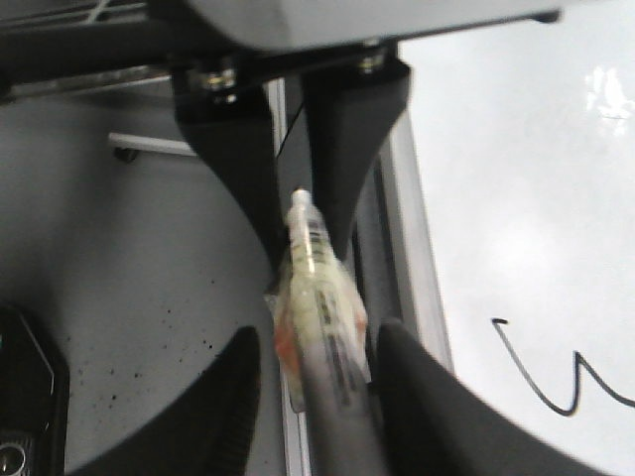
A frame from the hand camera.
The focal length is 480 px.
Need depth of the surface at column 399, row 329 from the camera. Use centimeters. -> About 11.0 centimeters.
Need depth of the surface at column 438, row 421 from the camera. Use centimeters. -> About 7.9 centimeters.
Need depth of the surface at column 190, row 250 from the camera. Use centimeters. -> About 113.2 centimeters.
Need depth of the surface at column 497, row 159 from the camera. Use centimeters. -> About 32.6 centimeters.
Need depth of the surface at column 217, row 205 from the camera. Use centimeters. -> About 119.9 centimeters.
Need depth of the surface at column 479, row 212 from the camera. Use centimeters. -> About 32.5 centimeters.
